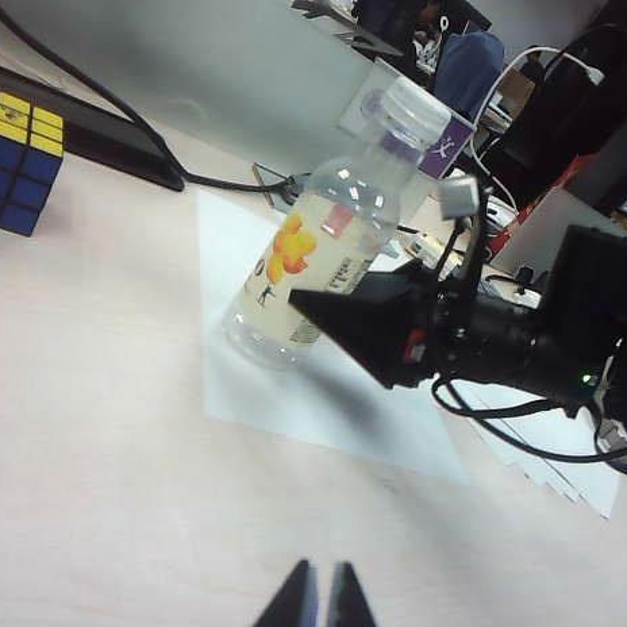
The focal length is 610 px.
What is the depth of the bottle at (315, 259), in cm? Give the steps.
True size: about 20.1 cm
Edges: (251, 356), (425, 94)
Apparent size = sqrt((425 - 251)^2 + (356 - 94)^2) = 315 px
Depth = focal length * true size / apparent size = 610 * 20.1 / 315 = 38.9 cm
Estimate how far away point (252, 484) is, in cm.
32.9
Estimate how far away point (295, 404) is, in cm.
40.6
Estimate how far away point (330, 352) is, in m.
0.487
